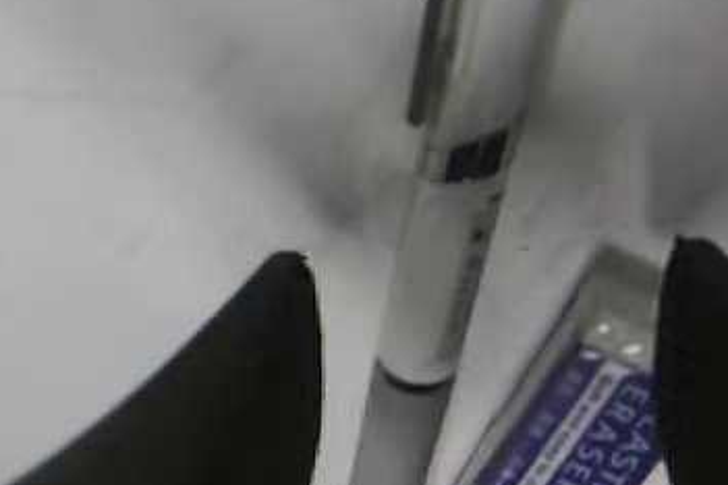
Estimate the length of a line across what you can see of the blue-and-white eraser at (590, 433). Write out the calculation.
Real size ≈ 2.1 cm
Endpoints: (519, 388), (650, 471)
Size in pixels = √((650 - 519)² + (471 - 388)²) = 155 px
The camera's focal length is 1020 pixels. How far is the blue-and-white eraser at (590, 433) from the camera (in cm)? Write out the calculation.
Depth = focal length · real size / size in pixels = 1020 · 2.1 / 155 = 13.8 cm
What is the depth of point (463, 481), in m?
0.152
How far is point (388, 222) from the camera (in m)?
0.139
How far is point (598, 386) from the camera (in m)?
0.136
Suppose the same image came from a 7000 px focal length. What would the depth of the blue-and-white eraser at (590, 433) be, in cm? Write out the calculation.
Depth = focal length · real size / size in pixels = 7000 · 2.1 / 155 = 94.8 cm
